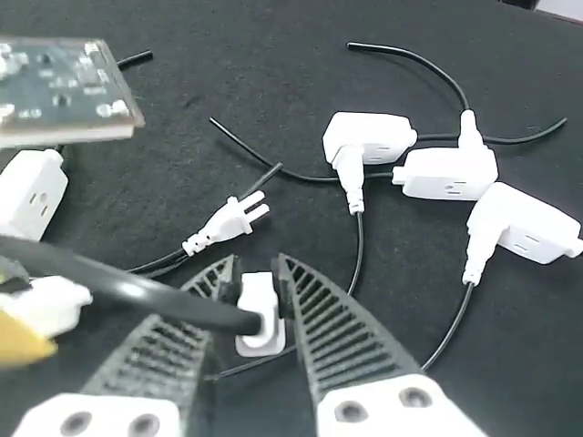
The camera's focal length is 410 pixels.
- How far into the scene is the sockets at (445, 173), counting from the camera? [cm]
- The sockets at (445, 173) sits about 23.6 cm away.
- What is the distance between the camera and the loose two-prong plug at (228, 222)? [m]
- Depth: 0.224 m.
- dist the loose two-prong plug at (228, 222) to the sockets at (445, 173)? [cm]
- I get 12.6 cm.
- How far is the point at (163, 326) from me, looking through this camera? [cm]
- That's 9.6 cm.
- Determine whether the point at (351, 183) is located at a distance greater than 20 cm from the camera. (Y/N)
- Y
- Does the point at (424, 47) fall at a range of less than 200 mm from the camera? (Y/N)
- N
